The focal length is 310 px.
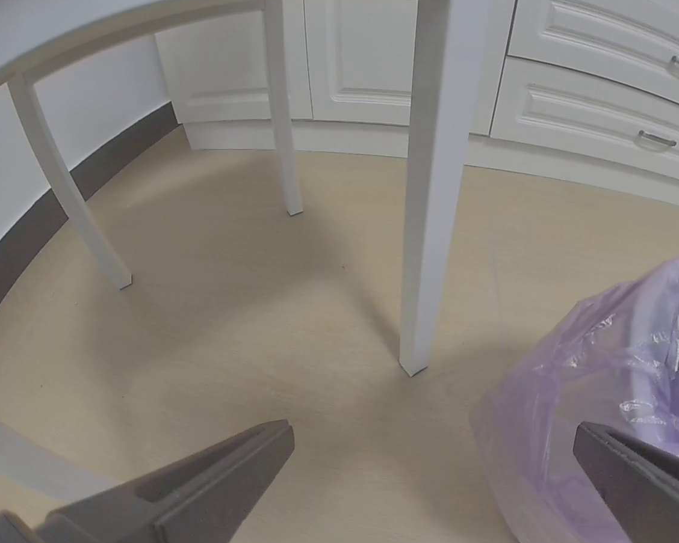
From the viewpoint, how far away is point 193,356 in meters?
0.401

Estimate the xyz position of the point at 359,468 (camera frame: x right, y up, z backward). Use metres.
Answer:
(0.010, -0.196, -0.283)

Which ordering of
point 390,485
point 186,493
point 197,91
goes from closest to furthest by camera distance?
point 186,493 < point 390,485 < point 197,91

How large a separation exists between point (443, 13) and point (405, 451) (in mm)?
349

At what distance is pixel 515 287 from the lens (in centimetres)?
41.1

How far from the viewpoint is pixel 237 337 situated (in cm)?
41.5

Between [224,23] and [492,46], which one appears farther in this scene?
[224,23]

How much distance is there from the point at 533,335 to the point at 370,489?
27.6cm

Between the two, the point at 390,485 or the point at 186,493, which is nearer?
the point at 186,493

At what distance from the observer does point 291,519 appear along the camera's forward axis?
257mm

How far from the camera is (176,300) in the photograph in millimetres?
474

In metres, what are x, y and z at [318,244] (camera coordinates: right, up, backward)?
(-0.036, 0.044, -0.523)

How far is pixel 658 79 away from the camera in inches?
13.61

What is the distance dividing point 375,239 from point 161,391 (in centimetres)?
38.2

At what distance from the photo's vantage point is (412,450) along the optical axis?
0.286m

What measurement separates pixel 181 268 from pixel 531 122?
0.734 m

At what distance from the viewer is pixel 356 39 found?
0.539 metres

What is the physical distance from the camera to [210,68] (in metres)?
0.659

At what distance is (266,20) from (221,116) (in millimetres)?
449

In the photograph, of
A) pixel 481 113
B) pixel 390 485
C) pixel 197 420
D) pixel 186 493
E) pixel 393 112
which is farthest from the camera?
pixel 393 112

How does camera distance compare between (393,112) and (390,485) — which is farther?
(393,112)

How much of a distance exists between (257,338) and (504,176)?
61.3cm

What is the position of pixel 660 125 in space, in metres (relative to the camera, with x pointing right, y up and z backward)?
(0.673, 0.338, -0.405)
